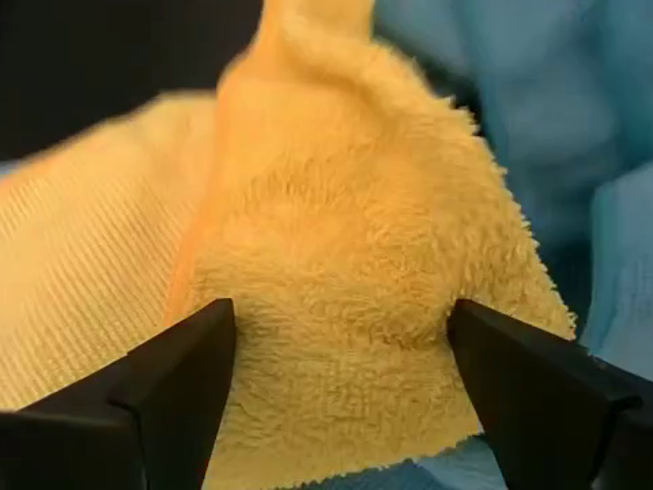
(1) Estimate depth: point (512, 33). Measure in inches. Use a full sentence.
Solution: Measured from the camera, point (512, 33) is 5.4 inches away.
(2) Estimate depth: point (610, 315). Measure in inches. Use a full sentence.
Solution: Measured from the camera, point (610, 315) is 4.5 inches away.
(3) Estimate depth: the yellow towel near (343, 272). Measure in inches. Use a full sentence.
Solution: Measured from the camera, the yellow towel near (343, 272) is 4.3 inches away.
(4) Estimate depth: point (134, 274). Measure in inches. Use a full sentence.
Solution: Measured from the camera, point (134, 274) is 4.6 inches away.
